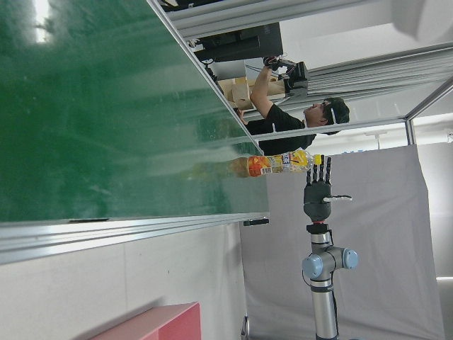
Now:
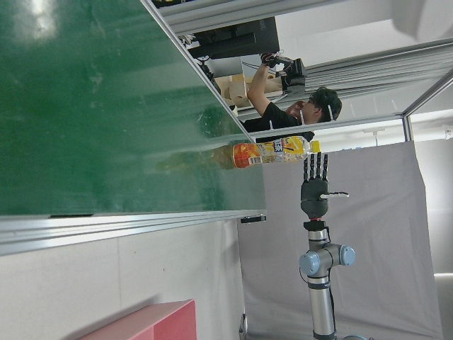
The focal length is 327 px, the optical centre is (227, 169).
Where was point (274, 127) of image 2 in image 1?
[277, 129]
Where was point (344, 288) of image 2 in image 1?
[346, 291]
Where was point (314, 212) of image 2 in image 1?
[317, 215]
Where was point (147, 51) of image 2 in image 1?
[158, 56]
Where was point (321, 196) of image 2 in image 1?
[324, 199]
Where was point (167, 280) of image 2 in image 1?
[171, 282]
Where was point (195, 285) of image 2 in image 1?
[199, 287]
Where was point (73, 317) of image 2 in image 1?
[80, 319]
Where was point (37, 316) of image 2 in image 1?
[46, 319]
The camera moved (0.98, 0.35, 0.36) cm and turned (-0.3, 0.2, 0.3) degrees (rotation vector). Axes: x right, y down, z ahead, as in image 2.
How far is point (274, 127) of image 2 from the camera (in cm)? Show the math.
Same point in image 1: (277, 129)
Lens distortion: small
With the camera's turn undone = (277, 129) rotated by (0.3, -0.2, -0.3) degrees = (276, 127)
Disparity in x = 276 − 274 = 2 px, too small to triangulate
Depth by eye ≈ 191.2 cm
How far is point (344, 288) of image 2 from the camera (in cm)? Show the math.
Same point in image 1: (346, 291)
Lens distortion: small
With the camera's turn undone = (346, 291) rotated by (0.3, -0.2, -0.3) degrees = (345, 288)
Disparity in x = 345 − 344 = 1 px, too small to triangulate
Depth by eye ≈ 165.7 cm
